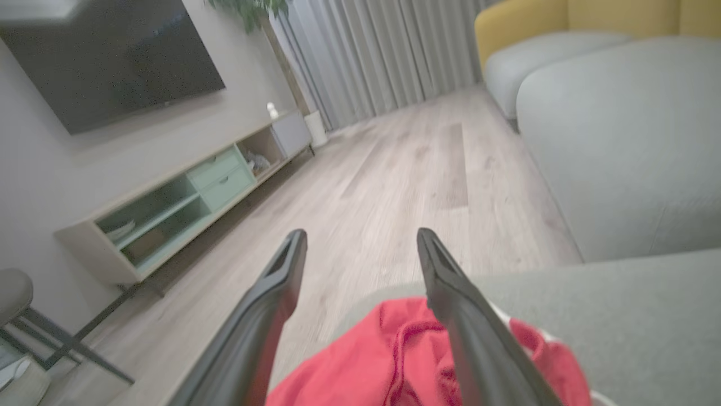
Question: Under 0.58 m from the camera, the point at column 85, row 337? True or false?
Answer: false

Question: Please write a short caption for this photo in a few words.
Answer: Gripper's view of a tilted living room

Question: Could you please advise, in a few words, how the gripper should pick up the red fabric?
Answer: Pinch a raised fold and lift gently

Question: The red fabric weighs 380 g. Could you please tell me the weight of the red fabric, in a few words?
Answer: 380 g

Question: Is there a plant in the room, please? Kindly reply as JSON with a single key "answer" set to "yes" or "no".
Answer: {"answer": "yes"}

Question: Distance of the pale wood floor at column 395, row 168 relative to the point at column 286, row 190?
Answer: about 0.91 m

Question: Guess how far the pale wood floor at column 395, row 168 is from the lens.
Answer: about 1.75 m

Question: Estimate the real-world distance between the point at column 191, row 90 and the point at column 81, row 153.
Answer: about 0.87 m

